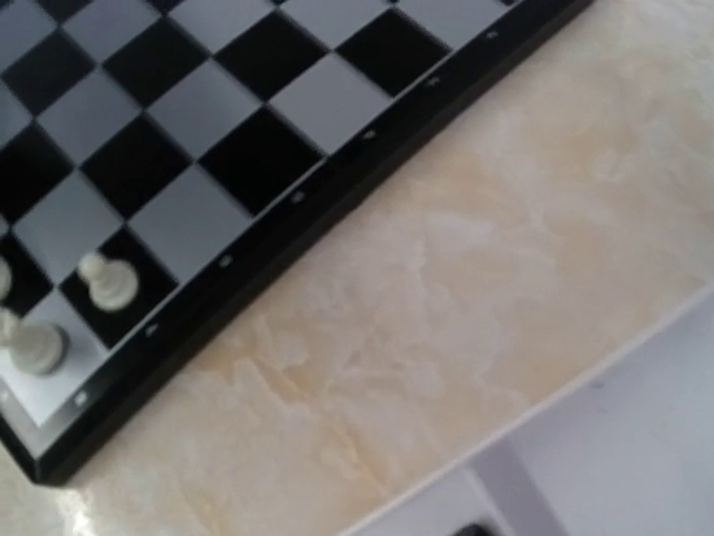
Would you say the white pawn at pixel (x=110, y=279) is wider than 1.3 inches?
no
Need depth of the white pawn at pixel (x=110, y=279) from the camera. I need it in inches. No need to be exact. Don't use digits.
eight inches
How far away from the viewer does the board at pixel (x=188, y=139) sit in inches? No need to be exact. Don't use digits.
nine inches
